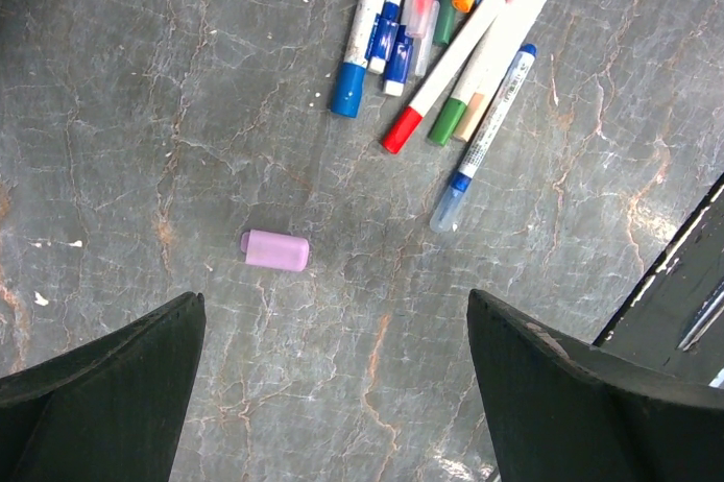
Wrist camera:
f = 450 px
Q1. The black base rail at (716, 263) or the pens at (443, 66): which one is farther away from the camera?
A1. The black base rail.

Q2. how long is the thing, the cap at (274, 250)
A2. 1.8 inches.

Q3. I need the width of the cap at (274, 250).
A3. 0.9 inches.

